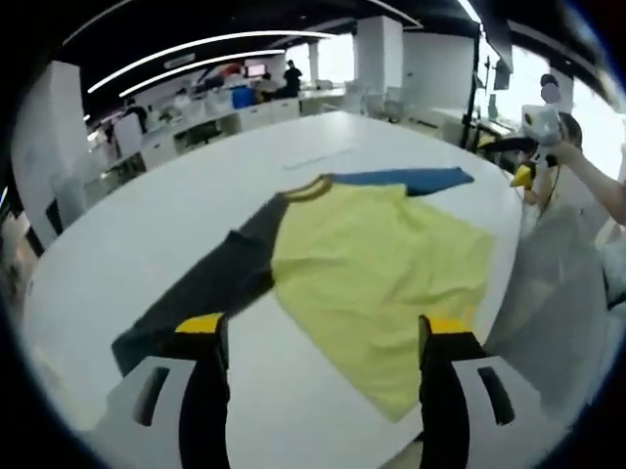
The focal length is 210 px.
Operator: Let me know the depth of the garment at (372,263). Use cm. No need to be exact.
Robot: 29
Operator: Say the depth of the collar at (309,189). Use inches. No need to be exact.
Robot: 18
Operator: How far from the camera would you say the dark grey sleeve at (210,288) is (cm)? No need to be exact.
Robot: 26
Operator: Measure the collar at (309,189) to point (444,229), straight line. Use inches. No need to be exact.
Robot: 12
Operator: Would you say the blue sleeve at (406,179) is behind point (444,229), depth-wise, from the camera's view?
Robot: Yes
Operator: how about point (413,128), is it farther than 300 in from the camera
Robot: No
